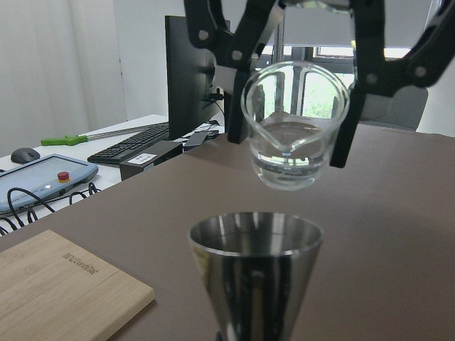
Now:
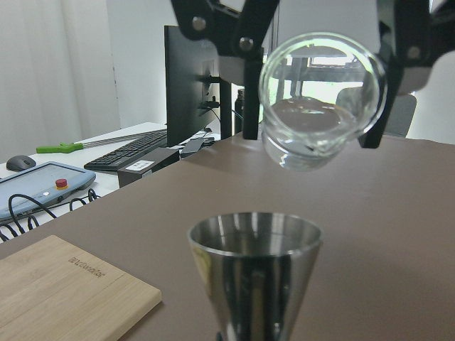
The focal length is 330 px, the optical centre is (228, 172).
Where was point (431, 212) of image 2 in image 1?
[438, 209]
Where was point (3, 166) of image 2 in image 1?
[7, 158]
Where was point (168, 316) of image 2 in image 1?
[160, 315]
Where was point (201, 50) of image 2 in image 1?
hidden
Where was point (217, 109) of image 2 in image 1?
[221, 101]
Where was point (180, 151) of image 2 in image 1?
[184, 144]
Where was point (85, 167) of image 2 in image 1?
[89, 160]
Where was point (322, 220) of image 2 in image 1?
[324, 217]
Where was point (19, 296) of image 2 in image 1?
[11, 292]
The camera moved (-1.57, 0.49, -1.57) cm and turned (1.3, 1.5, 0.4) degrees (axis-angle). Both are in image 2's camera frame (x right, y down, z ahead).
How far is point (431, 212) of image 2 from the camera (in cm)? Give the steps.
Same point in image 1: (438, 209)
Lens distortion: small
Without the rotation = (438, 209) rotated by (-1.3, -1.5, -0.4) degrees = (427, 215)
Parallax in x = 427 - 431 = -4 px, too small to triangulate
Depth ≈ 65.1 cm
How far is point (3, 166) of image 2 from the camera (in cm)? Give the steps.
Same point in image 1: (7, 158)
Lens distortion: small
Without the rotation = (7, 158) rotated by (-1.3, -1.5, -0.4) degrees = (-6, 167)
Parallax in x = -6 - 3 = -9 px, too small to triangulate
Depth ≈ 112.7 cm
